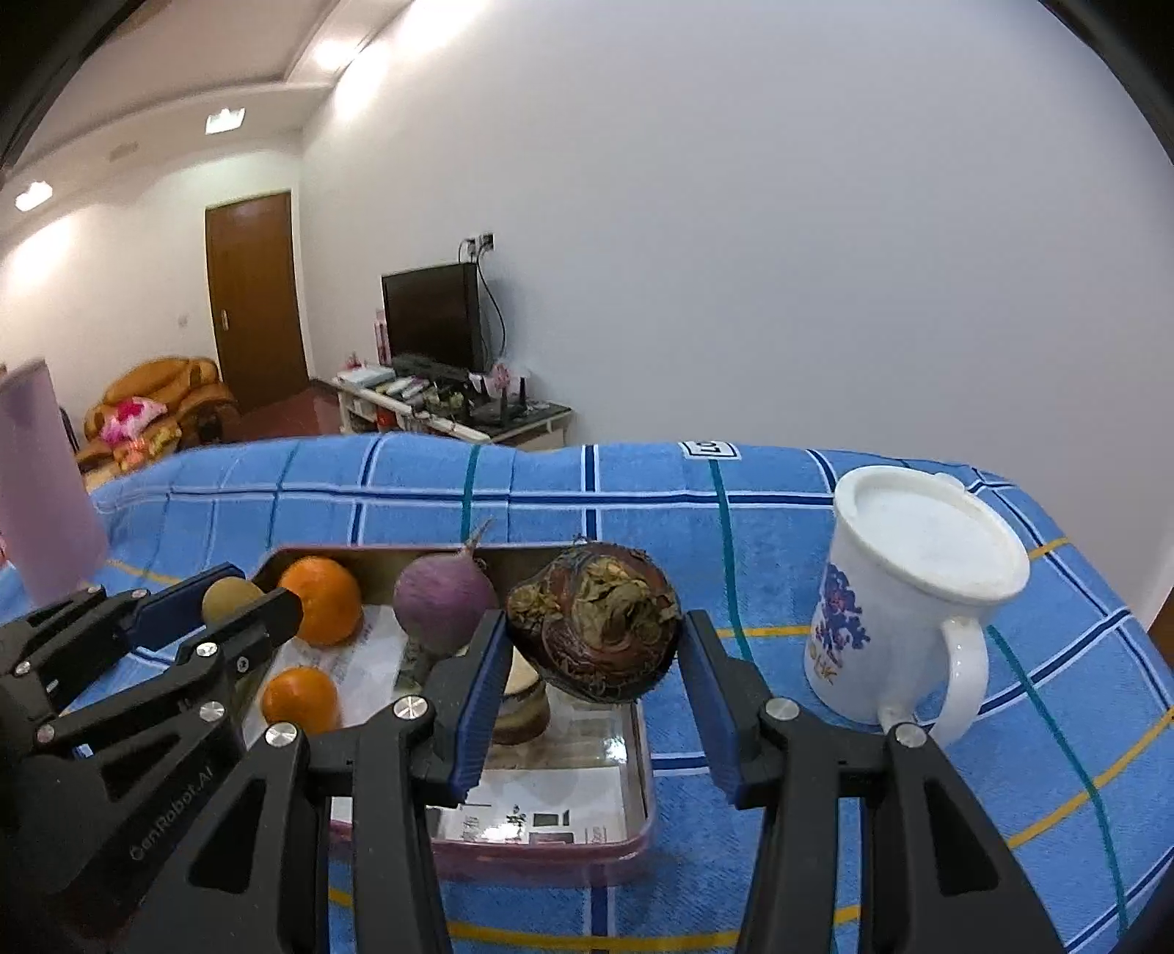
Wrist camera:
Given a maximum jaw aperture of 8cm, is the dark scaly taro root near x=596, y=621 too wide to be grasped between the jaws?
Options: Yes | No
Answer:
No
relative to the dark scaly taro root near x=596, y=621, is the white printed mug near x=923, y=561 left or right in the picture?
Options: right | left
Answer:
right
